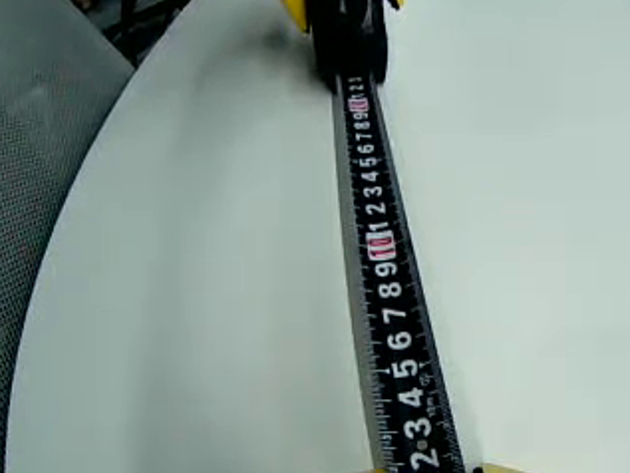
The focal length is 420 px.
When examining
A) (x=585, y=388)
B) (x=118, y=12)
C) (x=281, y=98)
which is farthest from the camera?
(x=118, y=12)

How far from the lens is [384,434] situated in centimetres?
11.7

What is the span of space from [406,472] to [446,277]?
0.255ft

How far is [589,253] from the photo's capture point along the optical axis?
0.147m

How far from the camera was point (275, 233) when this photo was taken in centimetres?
19.2

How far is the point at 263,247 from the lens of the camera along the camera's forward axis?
18.9cm

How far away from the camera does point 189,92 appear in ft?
1.019

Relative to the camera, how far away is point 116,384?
0.165m

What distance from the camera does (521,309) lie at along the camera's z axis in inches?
5.54

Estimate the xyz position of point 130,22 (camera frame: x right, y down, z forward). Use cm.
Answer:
(-57.2, -60.9, 103.1)

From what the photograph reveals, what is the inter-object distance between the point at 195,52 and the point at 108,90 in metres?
0.094

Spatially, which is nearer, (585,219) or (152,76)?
(585,219)

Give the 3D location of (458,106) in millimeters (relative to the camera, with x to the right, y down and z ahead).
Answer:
(78, -76, 224)

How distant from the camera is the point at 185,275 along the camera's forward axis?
0.191 metres

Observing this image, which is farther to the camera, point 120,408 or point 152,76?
point 152,76

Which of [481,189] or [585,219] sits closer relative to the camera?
[585,219]

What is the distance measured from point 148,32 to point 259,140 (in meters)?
1.410

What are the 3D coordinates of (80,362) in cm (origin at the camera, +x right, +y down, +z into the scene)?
(-11.8, 5.6, 17.7)

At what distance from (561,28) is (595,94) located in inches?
4.18

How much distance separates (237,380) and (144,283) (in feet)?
0.252

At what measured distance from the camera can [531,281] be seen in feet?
0.481

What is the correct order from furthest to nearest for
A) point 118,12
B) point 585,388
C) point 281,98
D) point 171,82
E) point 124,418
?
point 118,12, point 171,82, point 281,98, point 124,418, point 585,388

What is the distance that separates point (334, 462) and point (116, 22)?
1286mm
